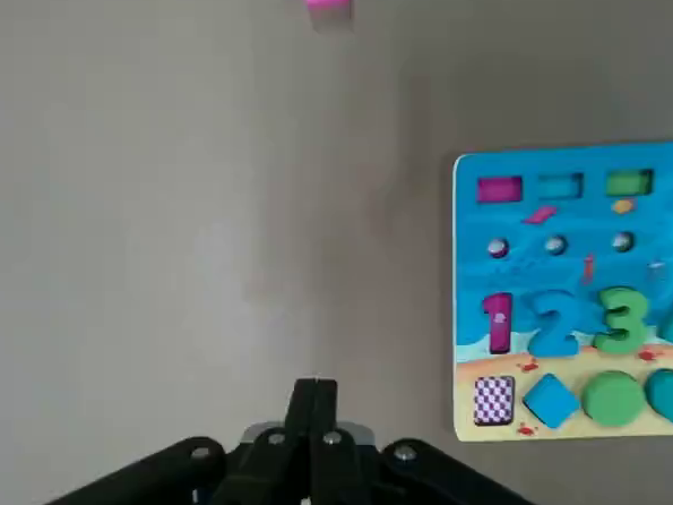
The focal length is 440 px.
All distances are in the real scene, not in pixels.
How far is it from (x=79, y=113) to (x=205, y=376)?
0.559 feet

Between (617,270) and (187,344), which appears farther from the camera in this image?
(187,344)

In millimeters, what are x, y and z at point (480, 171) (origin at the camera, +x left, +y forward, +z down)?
(-78, 238, -44)

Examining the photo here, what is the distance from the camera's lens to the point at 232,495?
3.14 inches

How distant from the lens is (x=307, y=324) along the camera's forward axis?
266mm

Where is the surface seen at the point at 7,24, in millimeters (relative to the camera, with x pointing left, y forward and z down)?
(177, 239, -122)

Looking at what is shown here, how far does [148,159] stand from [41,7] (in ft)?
0.31

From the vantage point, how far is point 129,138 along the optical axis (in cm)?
24.8

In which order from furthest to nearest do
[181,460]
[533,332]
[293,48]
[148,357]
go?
[148,357] → [533,332] → [293,48] → [181,460]

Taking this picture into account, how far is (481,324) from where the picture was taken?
255 mm

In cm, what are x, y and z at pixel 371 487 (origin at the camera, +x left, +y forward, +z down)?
(-0.8, 9.3, 5.1)

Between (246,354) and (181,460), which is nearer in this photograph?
(181,460)

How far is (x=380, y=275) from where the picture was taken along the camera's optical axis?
0.845 ft

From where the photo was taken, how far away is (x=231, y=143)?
246 millimetres

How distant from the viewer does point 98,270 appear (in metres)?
0.27

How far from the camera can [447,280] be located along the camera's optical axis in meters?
0.26

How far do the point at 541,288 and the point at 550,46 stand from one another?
5.09 inches

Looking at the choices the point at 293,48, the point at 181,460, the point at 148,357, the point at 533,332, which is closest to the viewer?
the point at 181,460

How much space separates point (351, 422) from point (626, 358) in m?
0.17

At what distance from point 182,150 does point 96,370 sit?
6.03 inches

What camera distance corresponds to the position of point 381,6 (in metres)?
0.23

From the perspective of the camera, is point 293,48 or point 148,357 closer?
point 293,48

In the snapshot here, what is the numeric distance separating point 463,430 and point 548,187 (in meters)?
0.16
